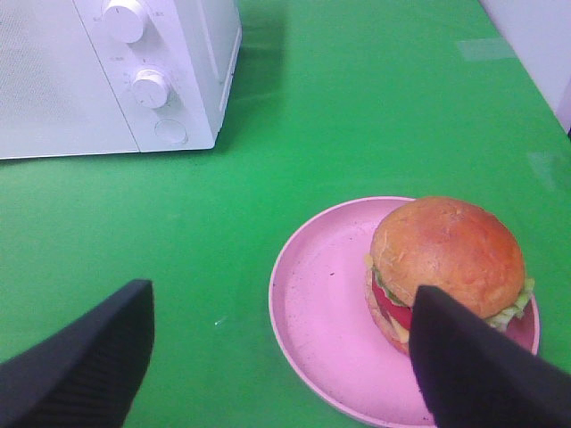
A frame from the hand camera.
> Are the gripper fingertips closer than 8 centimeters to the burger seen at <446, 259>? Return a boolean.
False
